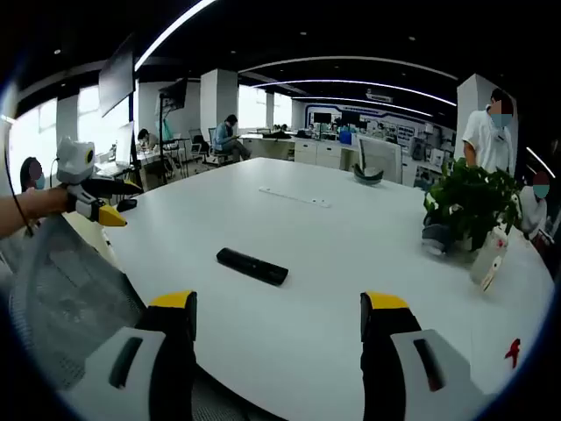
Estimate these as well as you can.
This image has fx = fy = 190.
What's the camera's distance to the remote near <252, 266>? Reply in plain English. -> The remote near <252, 266> sits about 34 cm away.
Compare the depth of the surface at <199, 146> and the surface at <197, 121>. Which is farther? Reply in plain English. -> The surface at <197, 121>, by depth.
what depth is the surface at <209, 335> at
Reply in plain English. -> It's 22 cm away.
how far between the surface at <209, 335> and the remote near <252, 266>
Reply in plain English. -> ~16 cm
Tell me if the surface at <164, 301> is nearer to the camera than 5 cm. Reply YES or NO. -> NO
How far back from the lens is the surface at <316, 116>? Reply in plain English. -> Approximately 457 cm.
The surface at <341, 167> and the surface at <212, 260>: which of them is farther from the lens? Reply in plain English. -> The surface at <341, 167> is more distant.
